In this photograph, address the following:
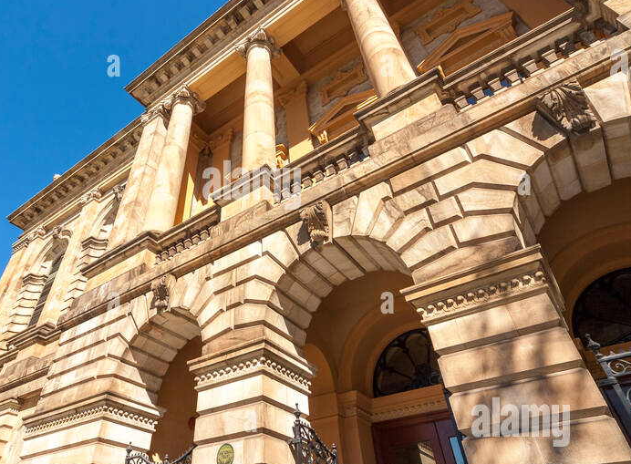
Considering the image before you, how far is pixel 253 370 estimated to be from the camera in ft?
23.1

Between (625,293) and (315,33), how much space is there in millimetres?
12000

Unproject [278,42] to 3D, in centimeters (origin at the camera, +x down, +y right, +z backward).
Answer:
(-612, -131, -1480)

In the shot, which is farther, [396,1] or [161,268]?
[396,1]

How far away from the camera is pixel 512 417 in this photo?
509 centimetres

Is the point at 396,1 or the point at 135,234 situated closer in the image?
the point at 135,234

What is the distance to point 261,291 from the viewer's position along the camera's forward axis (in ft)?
25.7

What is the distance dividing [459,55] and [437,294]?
9052 mm

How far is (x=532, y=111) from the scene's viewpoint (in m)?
6.87

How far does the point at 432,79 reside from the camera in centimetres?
828

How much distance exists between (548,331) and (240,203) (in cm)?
612

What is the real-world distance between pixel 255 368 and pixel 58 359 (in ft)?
18.9

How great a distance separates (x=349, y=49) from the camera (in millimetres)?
16039

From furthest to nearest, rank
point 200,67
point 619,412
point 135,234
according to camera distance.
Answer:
point 200,67 > point 135,234 > point 619,412

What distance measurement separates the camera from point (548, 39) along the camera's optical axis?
7527mm

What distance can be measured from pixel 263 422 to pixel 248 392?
1.66 feet

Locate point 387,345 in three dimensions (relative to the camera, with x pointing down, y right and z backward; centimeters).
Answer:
(241, 144, -1021)

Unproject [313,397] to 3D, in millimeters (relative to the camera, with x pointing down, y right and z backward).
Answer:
(3473, -140, -9780)

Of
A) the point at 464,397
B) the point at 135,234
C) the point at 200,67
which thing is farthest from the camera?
the point at 200,67

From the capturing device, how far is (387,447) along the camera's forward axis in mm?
9578

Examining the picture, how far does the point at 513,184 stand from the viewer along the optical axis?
6.46m

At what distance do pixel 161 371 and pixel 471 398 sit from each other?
6.45m
